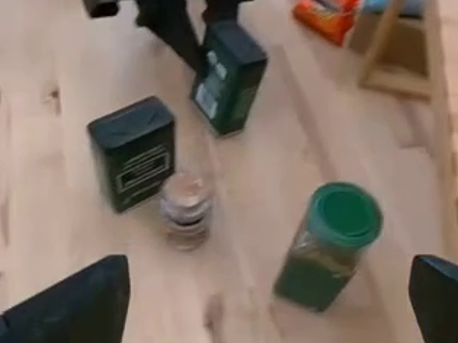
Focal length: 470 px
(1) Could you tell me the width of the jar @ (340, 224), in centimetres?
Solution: 4 centimetres
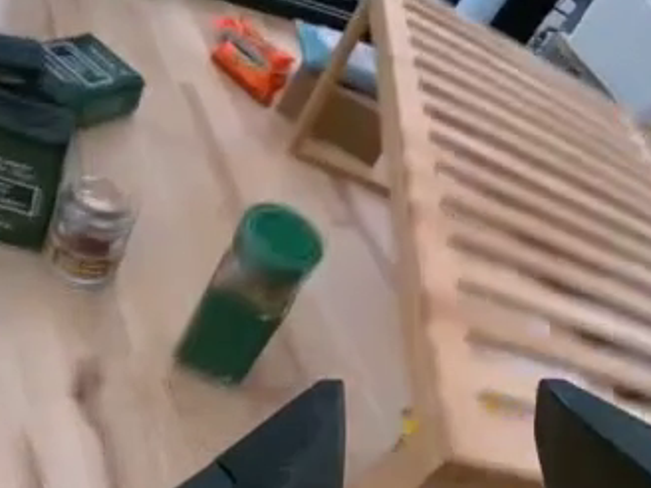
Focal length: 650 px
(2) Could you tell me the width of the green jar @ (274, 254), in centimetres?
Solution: 4 centimetres
